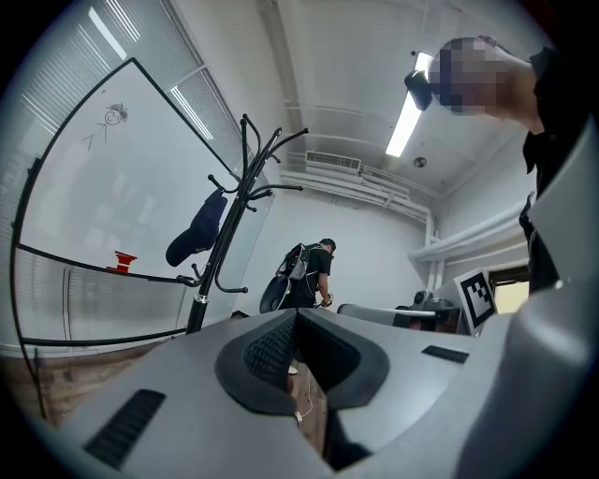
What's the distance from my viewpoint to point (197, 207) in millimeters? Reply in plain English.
Roughly 793 millimetres from the viewpoint.

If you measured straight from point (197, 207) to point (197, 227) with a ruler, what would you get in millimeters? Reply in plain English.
It's about 613 millimetres.

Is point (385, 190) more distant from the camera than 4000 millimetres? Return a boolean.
false

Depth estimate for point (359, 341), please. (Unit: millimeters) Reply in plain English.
Its depth is about 52 millimetres.

